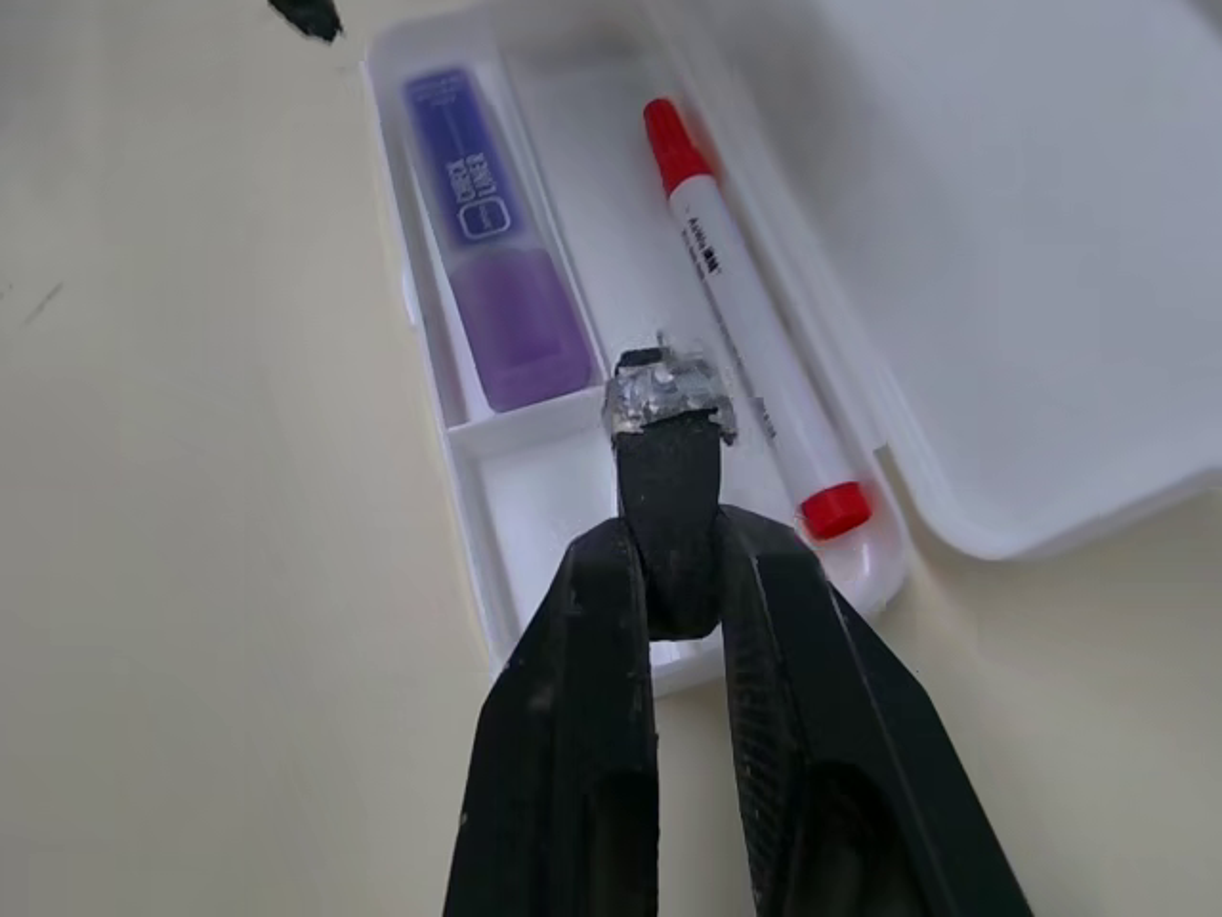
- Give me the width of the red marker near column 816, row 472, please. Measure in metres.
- Close to 0.013 m.
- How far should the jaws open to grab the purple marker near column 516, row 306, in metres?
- 0.024 m wide.
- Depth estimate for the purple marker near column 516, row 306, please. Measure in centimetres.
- Close to 17.9 cm.
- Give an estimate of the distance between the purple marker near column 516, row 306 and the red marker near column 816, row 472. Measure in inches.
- I'd say 3.1 in.
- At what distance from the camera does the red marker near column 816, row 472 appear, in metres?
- The depth is 0.165 m.
